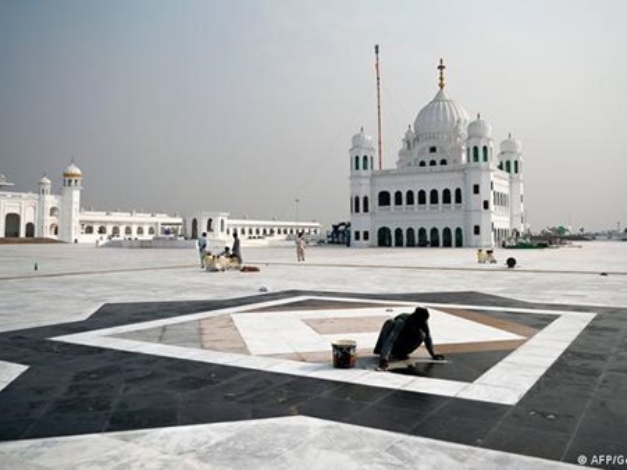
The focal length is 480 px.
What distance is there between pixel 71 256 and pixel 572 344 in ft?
119

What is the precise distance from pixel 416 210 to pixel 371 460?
5854 cm

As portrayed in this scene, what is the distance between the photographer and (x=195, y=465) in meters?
3.32

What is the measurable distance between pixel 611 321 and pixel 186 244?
5294 centimetres

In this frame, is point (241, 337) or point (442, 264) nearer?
point (241, 337)

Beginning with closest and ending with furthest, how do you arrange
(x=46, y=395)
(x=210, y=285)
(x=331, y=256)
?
1. (x=46, y=395)
2. (x=210, y=285)
3. (x=331, y=256)

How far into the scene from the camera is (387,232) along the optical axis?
62684 millimetres

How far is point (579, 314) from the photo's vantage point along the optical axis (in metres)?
8.91

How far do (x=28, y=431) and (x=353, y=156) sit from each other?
62172 millimetres

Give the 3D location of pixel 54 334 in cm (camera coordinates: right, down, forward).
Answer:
(-414, 160, 793)

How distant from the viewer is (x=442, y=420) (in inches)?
155

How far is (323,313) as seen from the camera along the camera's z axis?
31.4ft

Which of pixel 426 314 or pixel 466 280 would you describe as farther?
pixel 466 280

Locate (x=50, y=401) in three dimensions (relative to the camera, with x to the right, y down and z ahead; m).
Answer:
(-2.50, 1.58, 4.70)

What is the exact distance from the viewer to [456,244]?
5709cm

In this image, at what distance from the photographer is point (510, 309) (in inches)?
386

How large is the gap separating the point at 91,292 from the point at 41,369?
8277 millimetres

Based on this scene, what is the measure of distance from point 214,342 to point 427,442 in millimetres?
4333

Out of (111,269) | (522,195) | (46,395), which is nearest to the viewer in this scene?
(46,395)

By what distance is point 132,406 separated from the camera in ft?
14.8

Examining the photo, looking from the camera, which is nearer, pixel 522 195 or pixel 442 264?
pixel 442 264

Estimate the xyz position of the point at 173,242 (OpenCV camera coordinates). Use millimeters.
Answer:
(-16678, 913, 58033)

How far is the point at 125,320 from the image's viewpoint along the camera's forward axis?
9.11 m
